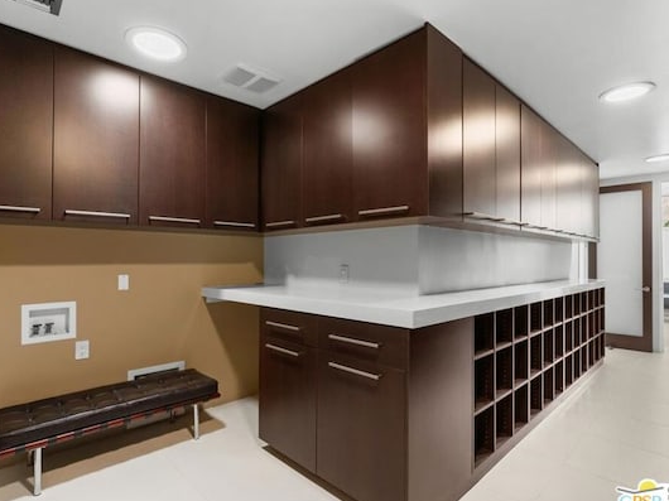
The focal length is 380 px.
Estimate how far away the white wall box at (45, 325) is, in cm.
243.6
